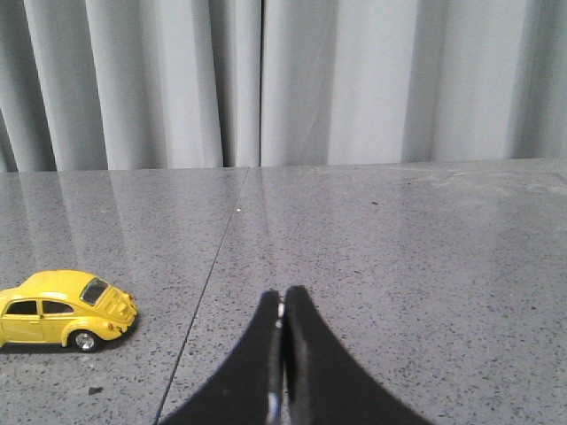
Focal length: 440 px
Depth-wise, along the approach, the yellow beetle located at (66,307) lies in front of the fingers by 13.5 cm.
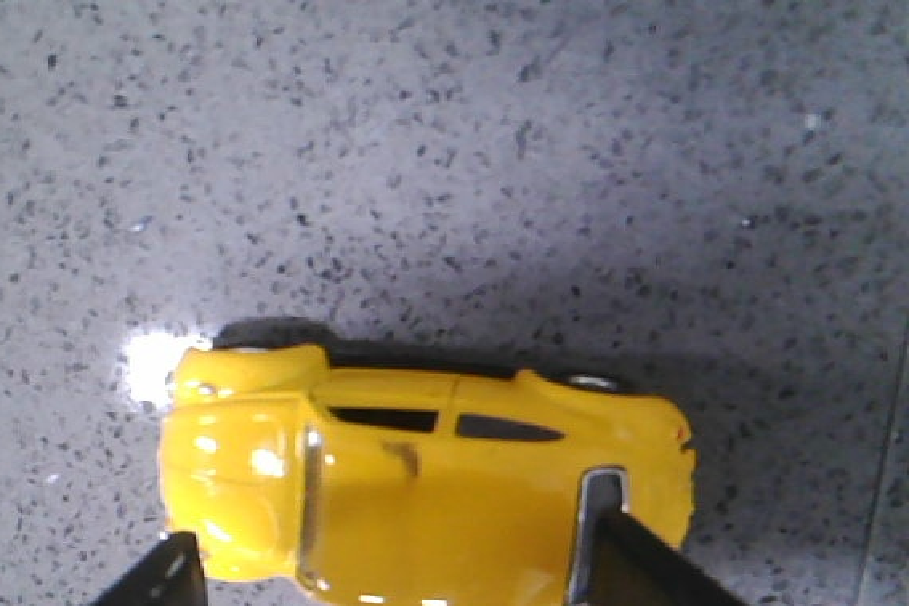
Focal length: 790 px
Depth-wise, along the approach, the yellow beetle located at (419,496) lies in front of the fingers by 1.9 cm.
